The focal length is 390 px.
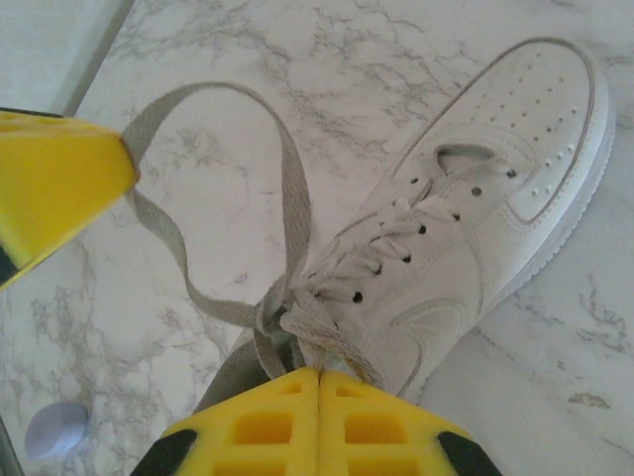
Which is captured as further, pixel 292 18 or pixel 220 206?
pixel 292 18

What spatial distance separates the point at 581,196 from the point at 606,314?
55 mm

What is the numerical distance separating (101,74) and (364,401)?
658 mm

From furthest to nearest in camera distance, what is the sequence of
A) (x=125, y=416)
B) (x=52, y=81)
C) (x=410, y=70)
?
(x=52, y=81), (x=125, y=416), (x=410, y=70)

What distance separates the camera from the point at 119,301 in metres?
0.378

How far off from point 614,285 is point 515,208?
0.236 feet

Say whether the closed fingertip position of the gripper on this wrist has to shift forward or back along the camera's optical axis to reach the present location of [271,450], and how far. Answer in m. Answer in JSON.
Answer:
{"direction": "back", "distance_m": 0.033}

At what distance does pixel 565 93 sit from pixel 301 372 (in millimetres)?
159

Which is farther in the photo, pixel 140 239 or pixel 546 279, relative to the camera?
pixel 140 239

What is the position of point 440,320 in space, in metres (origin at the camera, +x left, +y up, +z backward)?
(-0.048, -0.031, -0.150)

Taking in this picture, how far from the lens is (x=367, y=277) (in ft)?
0.467

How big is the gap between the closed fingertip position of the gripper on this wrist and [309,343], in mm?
14

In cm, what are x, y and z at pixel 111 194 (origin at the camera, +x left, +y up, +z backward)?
(6.0, 1.4, -11.3)

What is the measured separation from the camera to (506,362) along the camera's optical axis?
19.2 cm

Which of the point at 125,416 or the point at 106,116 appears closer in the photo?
the point at 125,416

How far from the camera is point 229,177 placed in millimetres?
347

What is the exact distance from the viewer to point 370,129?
0.915 ft

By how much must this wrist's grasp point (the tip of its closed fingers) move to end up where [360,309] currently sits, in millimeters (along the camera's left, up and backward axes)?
(-15, 12, -45)

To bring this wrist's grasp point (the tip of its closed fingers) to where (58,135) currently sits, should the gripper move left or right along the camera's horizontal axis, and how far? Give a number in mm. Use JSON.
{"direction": "left", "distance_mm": 70}

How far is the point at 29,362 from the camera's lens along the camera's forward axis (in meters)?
0.435

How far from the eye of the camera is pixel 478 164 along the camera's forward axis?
0.495 feet

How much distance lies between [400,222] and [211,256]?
0.215 metres

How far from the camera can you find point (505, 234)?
156 mm

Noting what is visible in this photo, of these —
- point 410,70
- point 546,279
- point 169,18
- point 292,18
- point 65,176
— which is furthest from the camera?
point 169,18

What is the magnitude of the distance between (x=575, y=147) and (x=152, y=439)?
336 mm

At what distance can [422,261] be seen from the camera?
148 mm

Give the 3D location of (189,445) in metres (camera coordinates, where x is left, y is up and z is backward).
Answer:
(0.020, -0.032, -0.060)
